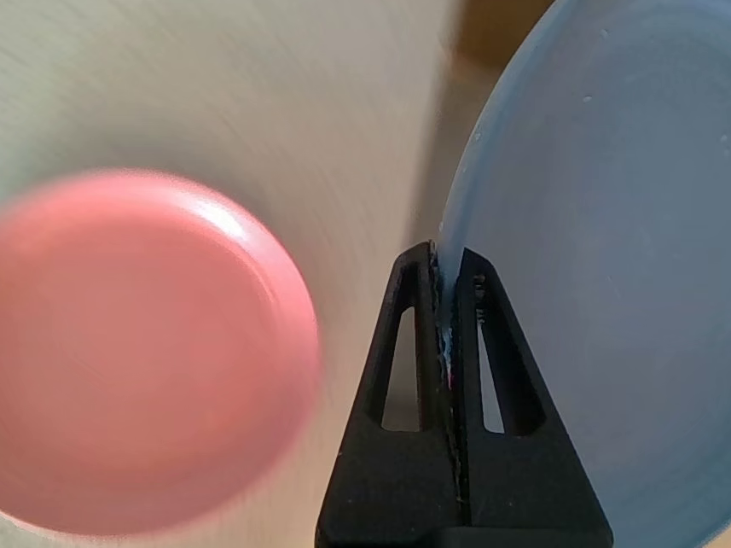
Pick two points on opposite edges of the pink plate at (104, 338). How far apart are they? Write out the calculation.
Physical size ≈ 19.6 cm
Endpoints: (26, 198), (203, 512)
Apparent size = √((203 − 26)² + (512 − 198)²) = 360 px
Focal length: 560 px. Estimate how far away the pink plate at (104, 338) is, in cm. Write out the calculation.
Depth = focal length × physical size ÷ apparent size = 560 × 19.6 ÷ 360 = 30.5 cm
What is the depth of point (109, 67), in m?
0.308
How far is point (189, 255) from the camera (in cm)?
32.9
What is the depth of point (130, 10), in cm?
31.0
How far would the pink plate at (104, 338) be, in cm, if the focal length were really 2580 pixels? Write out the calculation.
Depth = focal length × physical size ÷ apparent size = 2580 × 19.6 ÷ 360 = 140.5 cm
